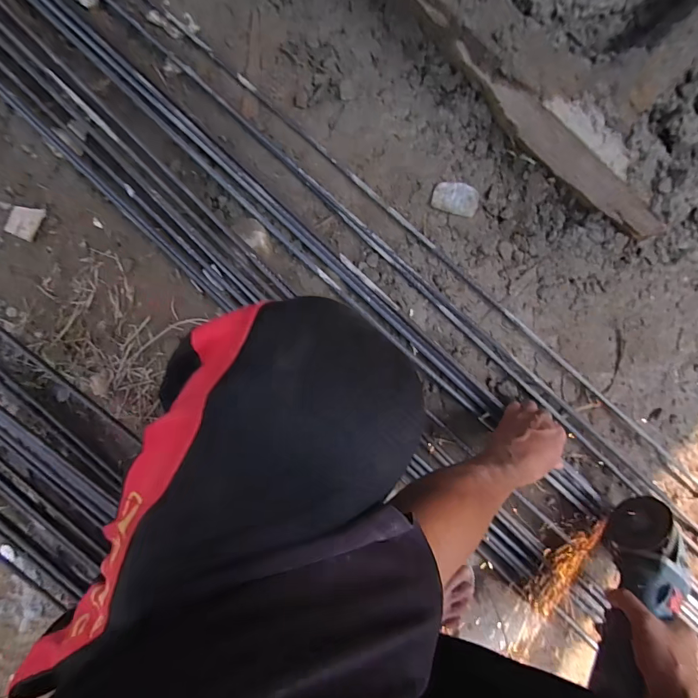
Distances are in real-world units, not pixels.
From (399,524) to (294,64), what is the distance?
0.685 metres

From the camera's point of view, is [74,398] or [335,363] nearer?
[335,363]

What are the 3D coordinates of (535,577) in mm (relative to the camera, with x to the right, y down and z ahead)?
(268, 328, 580)

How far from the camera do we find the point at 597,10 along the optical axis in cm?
58.3

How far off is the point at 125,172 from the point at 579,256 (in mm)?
695

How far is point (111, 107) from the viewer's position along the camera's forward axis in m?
0.612

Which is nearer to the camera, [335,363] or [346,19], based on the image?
[335,363]

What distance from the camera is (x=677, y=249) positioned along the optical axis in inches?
24.89

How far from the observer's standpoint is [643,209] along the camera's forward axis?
1.775ft

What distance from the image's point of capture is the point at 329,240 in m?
0.618

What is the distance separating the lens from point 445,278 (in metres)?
0.626

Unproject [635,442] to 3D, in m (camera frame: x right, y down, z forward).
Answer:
(0.450, 0.147, 0.635)

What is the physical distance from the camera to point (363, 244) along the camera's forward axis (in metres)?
0.626

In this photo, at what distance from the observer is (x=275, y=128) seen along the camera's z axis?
0.623 metres

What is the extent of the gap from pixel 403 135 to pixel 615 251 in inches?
14.38

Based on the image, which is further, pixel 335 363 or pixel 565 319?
pixel 565 319

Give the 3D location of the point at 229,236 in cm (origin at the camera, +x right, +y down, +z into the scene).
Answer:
(-17.7, -16.5, 59.7)

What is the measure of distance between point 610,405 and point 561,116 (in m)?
0.422

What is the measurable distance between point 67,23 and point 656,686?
1.160 meters

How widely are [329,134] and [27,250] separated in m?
0.497

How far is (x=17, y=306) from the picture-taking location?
623mm
